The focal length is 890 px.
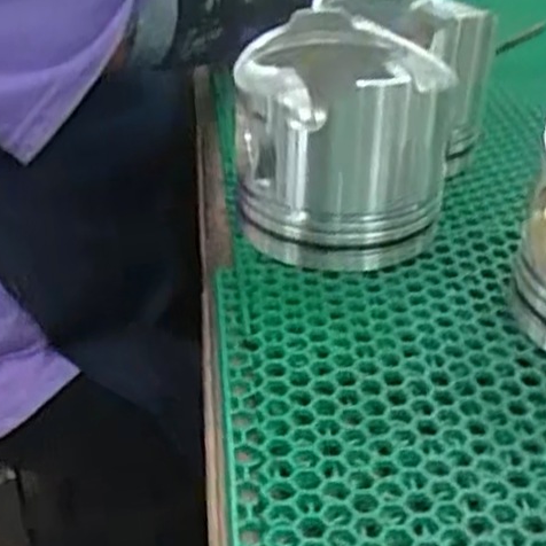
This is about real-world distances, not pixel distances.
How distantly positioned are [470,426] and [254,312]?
0.392ft

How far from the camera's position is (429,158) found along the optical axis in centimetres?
44.4

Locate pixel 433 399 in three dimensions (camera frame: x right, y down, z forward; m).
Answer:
(0.069, 0.055, 0.380)

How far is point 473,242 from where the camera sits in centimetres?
48.2

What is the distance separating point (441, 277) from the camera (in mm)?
454

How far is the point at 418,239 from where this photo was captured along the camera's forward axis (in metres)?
0.465

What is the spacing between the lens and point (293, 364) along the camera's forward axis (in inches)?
15.56

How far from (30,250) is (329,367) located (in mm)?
359

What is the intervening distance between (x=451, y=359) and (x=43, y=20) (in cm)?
33.0

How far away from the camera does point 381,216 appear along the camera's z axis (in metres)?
0.453

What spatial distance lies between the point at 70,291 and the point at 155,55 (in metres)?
0.204

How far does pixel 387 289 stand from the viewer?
0.445m

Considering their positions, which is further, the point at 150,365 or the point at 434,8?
the point at 150,365

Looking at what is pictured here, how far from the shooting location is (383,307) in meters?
0.432

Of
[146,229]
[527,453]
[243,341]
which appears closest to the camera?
[527,453]

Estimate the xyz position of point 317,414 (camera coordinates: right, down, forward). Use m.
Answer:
(0.019, 0.060, 0.370)

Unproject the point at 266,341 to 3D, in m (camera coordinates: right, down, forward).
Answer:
(-0.003, 0.032, 0.410)

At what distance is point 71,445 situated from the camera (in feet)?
2.588

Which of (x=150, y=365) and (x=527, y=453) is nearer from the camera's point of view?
(x=527, y=453)

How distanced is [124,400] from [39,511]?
0.320 metres

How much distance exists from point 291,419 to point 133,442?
1.513 ft

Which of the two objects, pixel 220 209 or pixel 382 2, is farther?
pixel 382 2

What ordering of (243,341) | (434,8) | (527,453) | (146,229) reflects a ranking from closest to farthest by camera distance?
1. (527,453)
2. (243,341)
3. (434,8)
4. (146,229)
